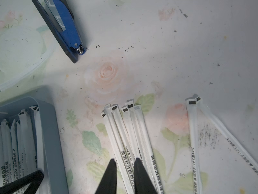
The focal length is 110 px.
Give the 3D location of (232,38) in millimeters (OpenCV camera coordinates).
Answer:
(177, -93, 201)

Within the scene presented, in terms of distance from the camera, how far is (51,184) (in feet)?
0.52

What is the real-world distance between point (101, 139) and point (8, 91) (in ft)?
0.84

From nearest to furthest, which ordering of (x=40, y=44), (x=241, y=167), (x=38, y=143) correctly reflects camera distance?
(x=241, y=167), (x=38, y=143), (x=40, y=44)

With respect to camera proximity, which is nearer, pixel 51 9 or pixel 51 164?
pixel 51 164

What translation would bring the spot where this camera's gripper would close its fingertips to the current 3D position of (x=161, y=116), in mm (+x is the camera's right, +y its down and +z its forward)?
(63, -21, 101)

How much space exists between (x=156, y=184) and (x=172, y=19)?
27.5 cm

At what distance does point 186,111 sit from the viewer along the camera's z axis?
191 millimetres

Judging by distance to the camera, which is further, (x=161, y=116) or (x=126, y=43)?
(x=126, y=43)

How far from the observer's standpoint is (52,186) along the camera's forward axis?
16.2cm

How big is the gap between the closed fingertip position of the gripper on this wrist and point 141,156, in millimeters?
102

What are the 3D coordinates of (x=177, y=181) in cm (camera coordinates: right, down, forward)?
(7.8, 12.7, 17.8)

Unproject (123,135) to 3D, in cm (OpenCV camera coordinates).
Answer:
(-1.0, 6.6, 19.5)

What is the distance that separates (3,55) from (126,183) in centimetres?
39.7

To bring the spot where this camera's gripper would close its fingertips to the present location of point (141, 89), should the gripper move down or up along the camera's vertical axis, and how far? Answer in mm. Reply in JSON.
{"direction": "up", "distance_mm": 66}

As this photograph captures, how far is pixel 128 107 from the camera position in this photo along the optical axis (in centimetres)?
20.1

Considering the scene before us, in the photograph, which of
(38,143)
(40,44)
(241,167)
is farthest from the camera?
(40,44)

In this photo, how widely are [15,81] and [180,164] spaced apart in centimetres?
38.6

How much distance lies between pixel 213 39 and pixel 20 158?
428 millimetres

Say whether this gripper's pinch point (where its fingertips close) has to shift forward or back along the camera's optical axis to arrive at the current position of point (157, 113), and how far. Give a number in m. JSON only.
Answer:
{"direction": "forward", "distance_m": 0.103}

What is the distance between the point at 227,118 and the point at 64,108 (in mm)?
293

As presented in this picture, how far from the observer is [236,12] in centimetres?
20.7

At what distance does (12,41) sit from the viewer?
0.26m

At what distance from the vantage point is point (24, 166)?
0.20 metres

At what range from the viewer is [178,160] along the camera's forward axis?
18.2cm

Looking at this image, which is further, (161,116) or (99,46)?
(99,46)

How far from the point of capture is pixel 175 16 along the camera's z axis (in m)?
0.22
